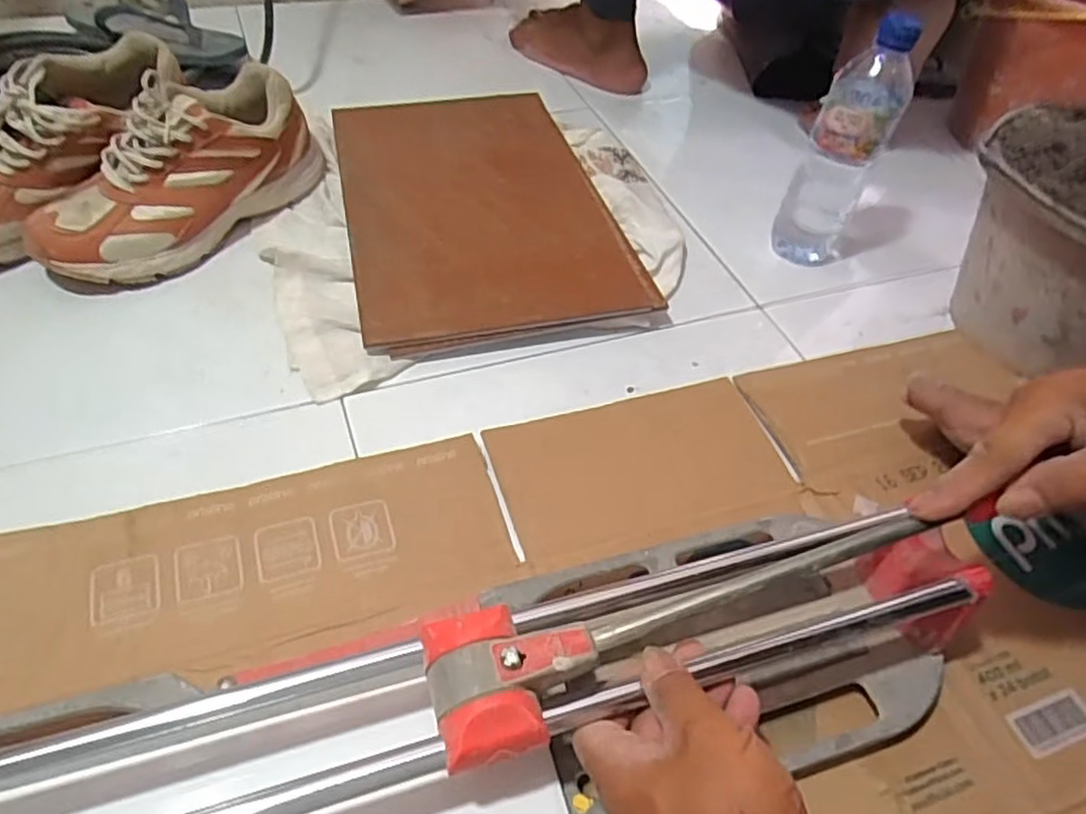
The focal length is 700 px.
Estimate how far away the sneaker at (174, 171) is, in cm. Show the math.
Edge pixels: (29, 255), (292, 89)
Physical size across the line of sight ≈ 28.6 cm
Apparent size = sqrt((292 - 29)^2 + (255 - 89)^2) = 311 px
Depth = focal length * physical size / apparent size = 700 * 28.6 / 311 = 64.4 cm
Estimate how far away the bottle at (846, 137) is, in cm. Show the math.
Edge pixels: (910, 12), (790, 263)
Physical size across the line of sight ≈ 26.0 cm
Apparent size = sqrt((910 - 790)^2 + (263 - 12)^2) = 278 px
Depth = focal length * physical size / apparent size = 700 * 26.0 / 278 = 65.5 cm
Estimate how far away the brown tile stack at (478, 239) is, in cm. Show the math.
Edge pixels: (363, 343), (667, 299)
Physical size across the line of sight ≈ 31.8 cm
Apparent size = sqrt((667 - 363)^2 + (343 - 299)^2) = 307 px
Depth = focal length * physical size / apparent size = 700 * 31.8 / 307 = 72.5 cm
